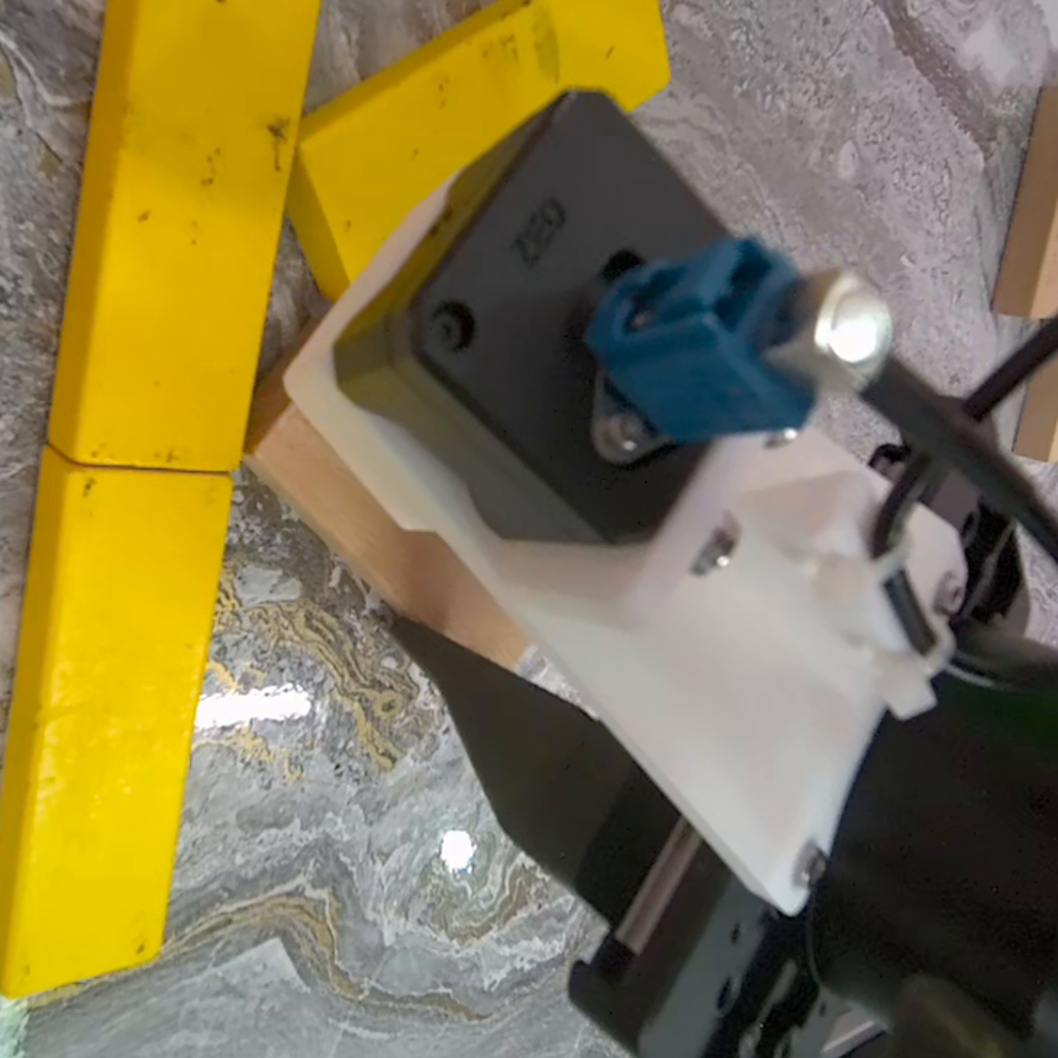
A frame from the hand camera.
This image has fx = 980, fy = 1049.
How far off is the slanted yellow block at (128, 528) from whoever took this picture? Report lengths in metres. 0.16 m
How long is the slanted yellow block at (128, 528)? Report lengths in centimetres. 9 cm
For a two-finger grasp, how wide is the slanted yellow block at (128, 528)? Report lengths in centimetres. 3 cm
